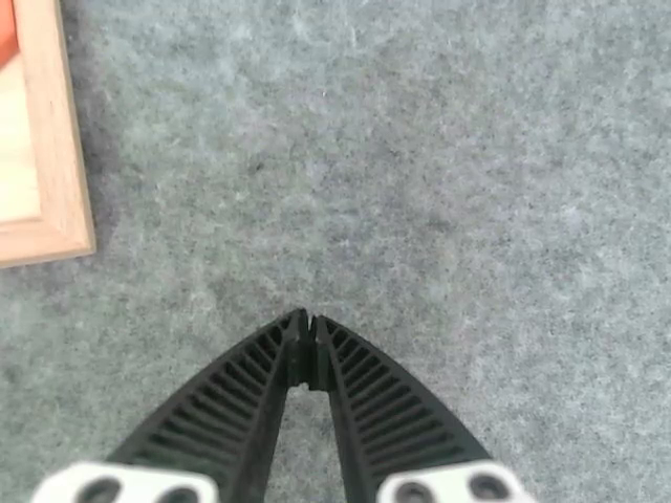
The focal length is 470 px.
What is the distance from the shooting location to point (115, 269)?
134mm

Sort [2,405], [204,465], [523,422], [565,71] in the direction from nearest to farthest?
1. [204,465]
2. [2,405]
3. [523,422]
4. [565,71]

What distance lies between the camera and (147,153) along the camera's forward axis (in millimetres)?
141

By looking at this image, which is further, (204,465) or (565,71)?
(565,71)

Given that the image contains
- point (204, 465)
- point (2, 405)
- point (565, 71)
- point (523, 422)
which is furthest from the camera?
point (565, 71)

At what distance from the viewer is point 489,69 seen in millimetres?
177

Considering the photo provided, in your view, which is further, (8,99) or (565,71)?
(565,71)

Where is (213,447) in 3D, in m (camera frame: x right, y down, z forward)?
(-0.024, 0.035, 0.085)

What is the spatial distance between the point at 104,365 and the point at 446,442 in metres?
0.096

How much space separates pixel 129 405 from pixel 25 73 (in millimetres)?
94

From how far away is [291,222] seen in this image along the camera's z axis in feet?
0.490

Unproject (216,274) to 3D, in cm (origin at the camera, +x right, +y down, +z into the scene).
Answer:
(-3.9, 0.7, 14.1)

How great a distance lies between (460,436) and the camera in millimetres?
87

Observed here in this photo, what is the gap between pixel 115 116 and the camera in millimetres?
140

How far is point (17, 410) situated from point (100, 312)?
0.104 feet

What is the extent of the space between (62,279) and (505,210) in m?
0.143

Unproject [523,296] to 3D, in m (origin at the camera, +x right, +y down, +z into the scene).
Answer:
(0.063, 0.016, 0.168)

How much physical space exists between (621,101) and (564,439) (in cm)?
13.4

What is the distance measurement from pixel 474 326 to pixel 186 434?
0.345 ft

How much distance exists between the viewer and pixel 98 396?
12.9 cm

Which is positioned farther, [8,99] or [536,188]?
[536,188]

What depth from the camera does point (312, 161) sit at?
6.07 inches

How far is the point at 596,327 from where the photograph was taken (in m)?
0.174
